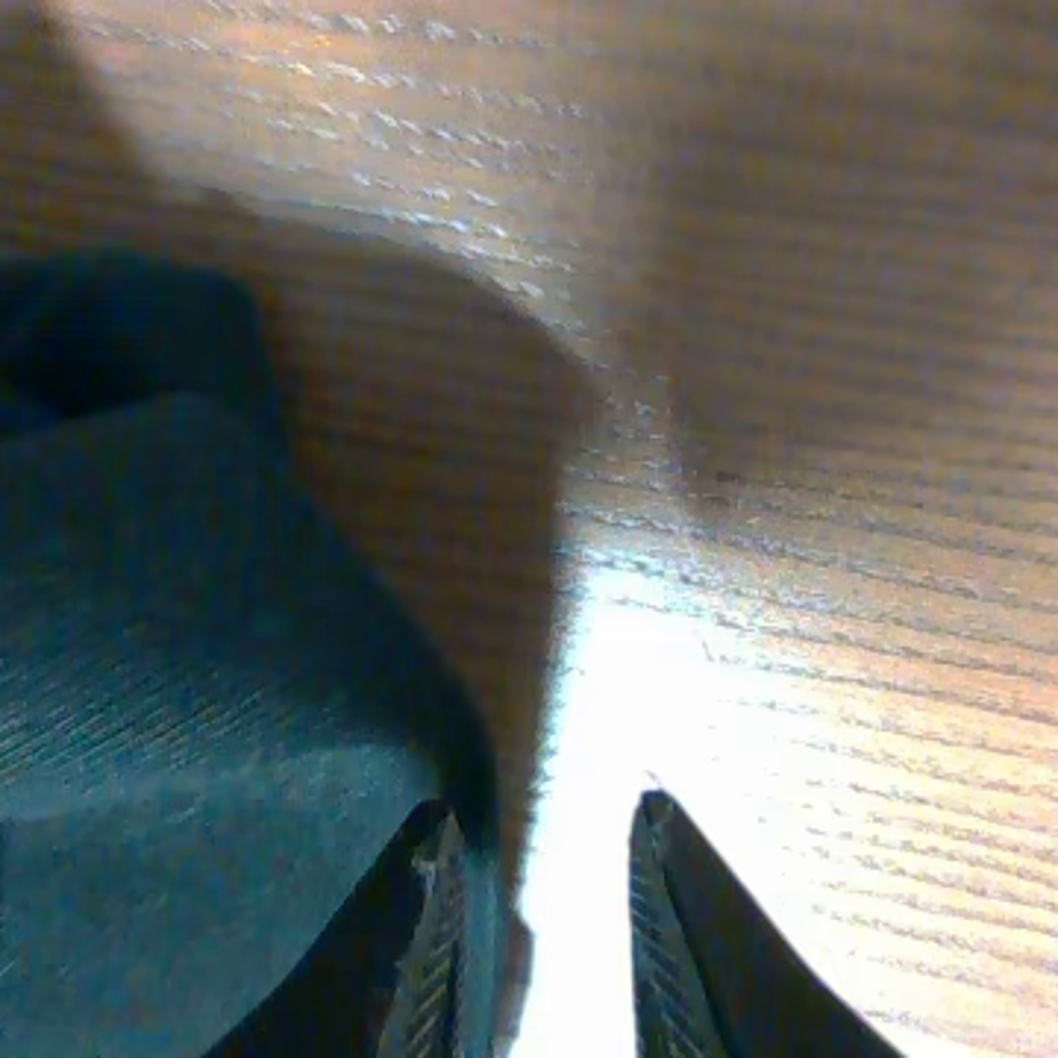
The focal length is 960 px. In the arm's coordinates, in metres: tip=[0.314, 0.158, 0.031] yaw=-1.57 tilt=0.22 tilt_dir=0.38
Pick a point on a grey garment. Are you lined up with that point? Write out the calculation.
Grey garment: at (39, 718)
Where the gripper would land: (563, 706)
Error right in the image: about -0.041 m
Error up in the image: about 0.021 m
Image right, in the arm's axes = (cos(yaw), sin(yaw)) = (cos(-1.57), sin(-1.57)) = (0.001, -1.000)
Image up, in the arm's axes = (-sin(yaw), cos(yaw)) = (1.000, 0.001)
Move = error right * image right + error up * image up = -0.041 * (0.001, -1.000) + 0.021 * (1.000, 0.001) = (0.021, 0.041) m
Target = tip + move = (0.314, 0.158) + (0.021, 0.041) = (0.335, 0.199) m
Length of the move = sqrt(0.021^2 + 0.041^2) = 0.046 m
Lined up (within 0.02 m)? 0.046 >= 0.02, so no
